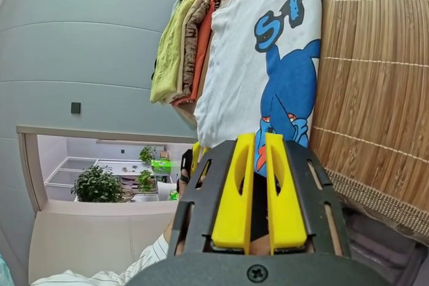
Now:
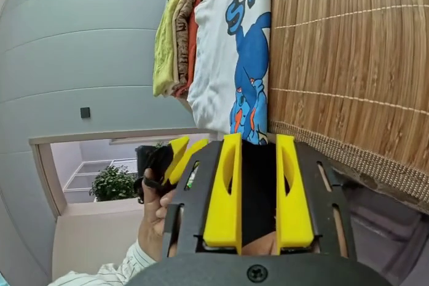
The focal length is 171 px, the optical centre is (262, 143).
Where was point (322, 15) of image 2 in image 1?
[387, 57]
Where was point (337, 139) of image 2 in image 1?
[394, 197]
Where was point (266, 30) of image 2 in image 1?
[316, 60]
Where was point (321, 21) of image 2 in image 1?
[385, 64]
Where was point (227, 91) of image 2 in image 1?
[248, 115]
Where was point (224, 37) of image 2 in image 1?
[250, 52]
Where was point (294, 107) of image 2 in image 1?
[342, 154]
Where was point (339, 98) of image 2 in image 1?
[402, 155]
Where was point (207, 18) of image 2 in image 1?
[227, 27]
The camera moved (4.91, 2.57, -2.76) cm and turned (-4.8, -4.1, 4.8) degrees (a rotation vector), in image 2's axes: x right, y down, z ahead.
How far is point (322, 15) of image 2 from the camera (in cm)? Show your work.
Same point in image 1: (387, 57)
Lens distortion: too large to triangulate
Depth by eye ≈ 12.0 cm
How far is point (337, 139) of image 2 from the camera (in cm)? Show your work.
Same point in image 1: (394, 197)
Lens distortion: too large to triangulate
Depth by eye ≈ 12.3 cm
